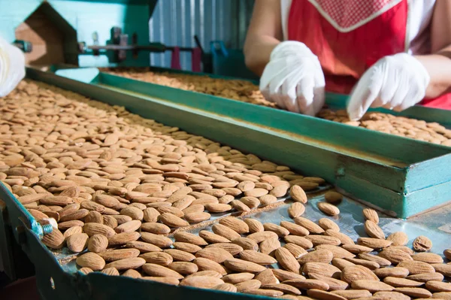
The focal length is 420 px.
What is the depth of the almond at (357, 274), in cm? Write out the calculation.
Edge pixels: (340, 277), (375, 274)
True size ≈ 2.1 cm
Apparent size = √((375 − 340)² + (277 − 274)²) = 35 px
Distance from the camera = focal length × true size ÷ apparent size = 420 × 2.1 ÷ 35 = 25.2 cm
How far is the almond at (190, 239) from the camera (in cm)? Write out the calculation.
Edge pixels: (173, 236), (207, 243)
True size ≈ 2.4 cm
Apparent size = √((207 − 173)² + (243 − 236)²) = 35 px
Distance from the camera = focal length × true size ÷ apparent size = 420 × 2.4 ÷ 35 = 28.8 cm
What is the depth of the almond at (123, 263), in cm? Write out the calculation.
Edge pixels: (105, 266), (146, 262)
True size ≈ 2.5 cm
Apparent size = √((146 − 105)² + (266 − 262)²) = 41 px
Distance from the camera = focal length × true size ÷ apparent size = 420 × 2.5 ÷ 41 = 25.6 cm
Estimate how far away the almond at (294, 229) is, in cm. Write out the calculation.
Edge pixels: (280, 222), (308, 235)
True size ≈ 2.2 cm
Apparent size = √((308 − 280)² + (235 − 222)²) = 31 px
Distance from the camera = focal length × true size ÷ apparent size = 420 × 2.2 ÷ 31 = 29.8 cm
